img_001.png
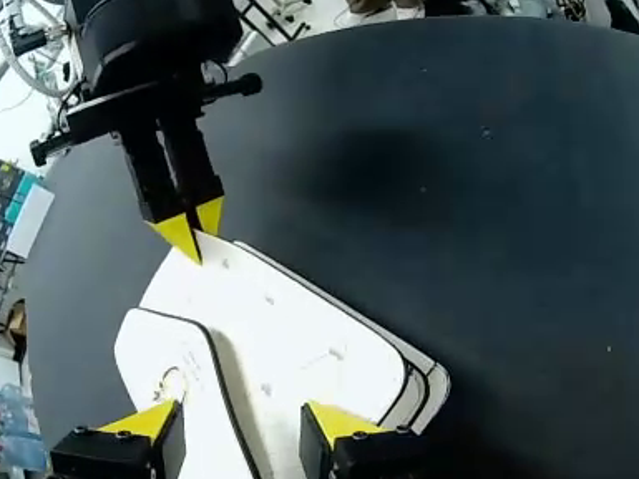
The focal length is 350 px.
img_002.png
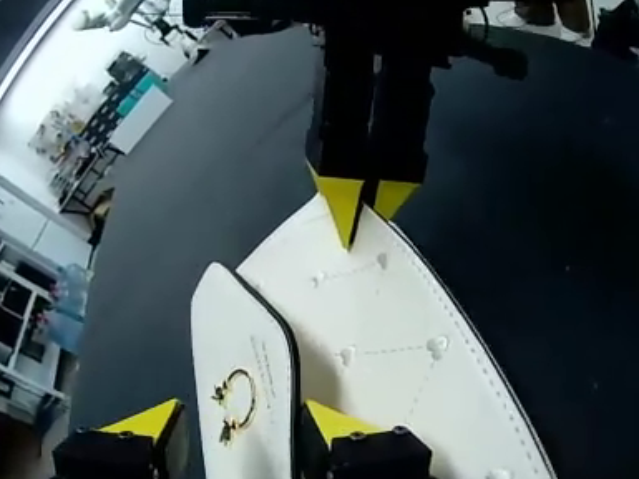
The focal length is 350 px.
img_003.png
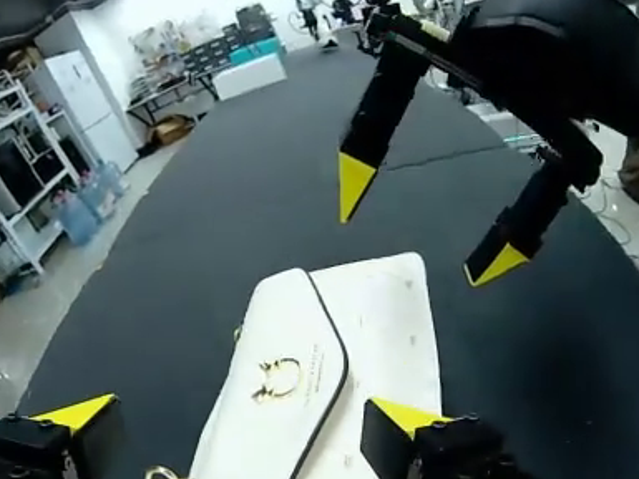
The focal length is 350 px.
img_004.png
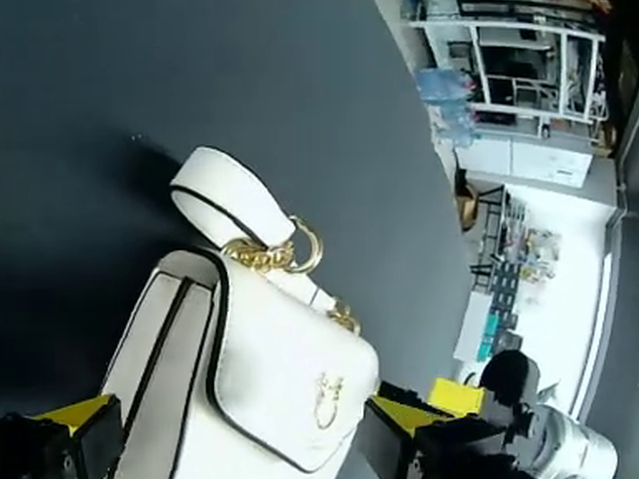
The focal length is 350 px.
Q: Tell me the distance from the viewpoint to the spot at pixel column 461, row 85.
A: About 119.0 inches.
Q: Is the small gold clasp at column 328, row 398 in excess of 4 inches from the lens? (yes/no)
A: Yes.
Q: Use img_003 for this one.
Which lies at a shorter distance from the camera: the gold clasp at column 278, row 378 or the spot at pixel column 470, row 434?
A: The spot at pixel column 470, row 434.
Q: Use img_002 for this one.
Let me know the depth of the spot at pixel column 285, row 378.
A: About 5.2 inches.
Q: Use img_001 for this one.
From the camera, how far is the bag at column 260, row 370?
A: About 6.0 inches.
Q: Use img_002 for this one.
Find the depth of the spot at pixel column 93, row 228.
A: About 183.4 inches.
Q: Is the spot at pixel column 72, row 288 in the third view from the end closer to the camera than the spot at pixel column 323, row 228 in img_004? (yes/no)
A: No.
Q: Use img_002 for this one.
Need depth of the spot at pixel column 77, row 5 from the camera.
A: About 143.9 inches.
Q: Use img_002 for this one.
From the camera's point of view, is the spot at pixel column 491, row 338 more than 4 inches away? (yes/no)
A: Yes.
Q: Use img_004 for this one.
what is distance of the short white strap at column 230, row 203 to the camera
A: About 4.8 inches.
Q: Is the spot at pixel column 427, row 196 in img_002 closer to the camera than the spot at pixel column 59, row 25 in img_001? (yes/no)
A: No.
